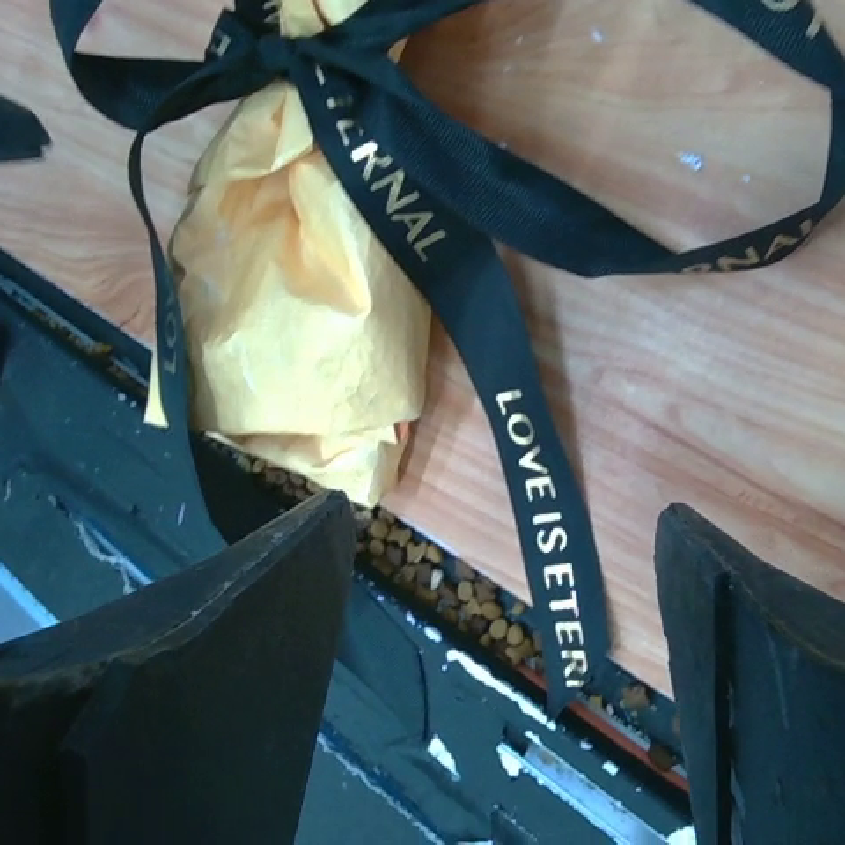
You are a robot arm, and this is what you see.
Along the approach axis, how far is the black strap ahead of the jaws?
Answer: Approximately 80 millimetres
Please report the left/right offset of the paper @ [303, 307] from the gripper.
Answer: 56 millimetres left
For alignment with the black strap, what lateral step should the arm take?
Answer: 15 millimetres left
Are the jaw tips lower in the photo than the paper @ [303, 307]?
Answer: Yes
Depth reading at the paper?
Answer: Approximately 205 millimetres
